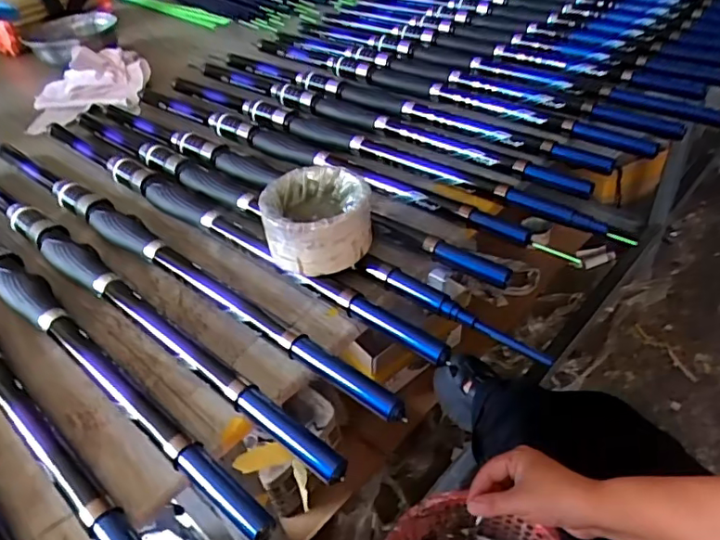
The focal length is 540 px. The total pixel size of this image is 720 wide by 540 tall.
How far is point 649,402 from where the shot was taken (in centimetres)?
121.8

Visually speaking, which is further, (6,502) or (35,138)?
(35,138)

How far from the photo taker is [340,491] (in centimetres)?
98.9

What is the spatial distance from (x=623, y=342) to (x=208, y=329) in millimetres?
1221

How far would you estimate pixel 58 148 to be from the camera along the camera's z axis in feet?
2.156

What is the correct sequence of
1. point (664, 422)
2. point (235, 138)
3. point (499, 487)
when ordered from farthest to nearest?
point (664, 422), point (235, 138), point (499, 487)

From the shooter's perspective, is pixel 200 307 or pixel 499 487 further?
pixel 499 487

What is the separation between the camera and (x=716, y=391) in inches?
48.26

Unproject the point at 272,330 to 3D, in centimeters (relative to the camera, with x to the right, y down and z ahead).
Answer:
(-6.1, 4.2, 37.5)

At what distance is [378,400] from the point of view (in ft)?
1.068

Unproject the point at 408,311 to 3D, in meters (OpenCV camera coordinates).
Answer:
(0.036, 0.031, 0.404)

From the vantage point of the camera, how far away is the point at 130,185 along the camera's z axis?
558 millimetres

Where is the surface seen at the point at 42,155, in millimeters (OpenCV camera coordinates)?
(-389, -140, 661)

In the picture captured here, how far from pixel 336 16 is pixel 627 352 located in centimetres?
102.9

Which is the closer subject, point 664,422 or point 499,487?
point 499,487

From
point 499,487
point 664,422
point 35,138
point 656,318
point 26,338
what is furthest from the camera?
point 656,318

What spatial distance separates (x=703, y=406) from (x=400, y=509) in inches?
28.12

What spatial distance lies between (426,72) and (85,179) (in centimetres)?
42.7

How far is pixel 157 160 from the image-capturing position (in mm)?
575

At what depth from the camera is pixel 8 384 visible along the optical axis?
1.219 ft

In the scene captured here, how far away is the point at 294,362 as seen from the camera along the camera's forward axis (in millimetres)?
365

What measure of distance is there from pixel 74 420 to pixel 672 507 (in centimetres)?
44.4

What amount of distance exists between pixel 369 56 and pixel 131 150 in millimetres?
338
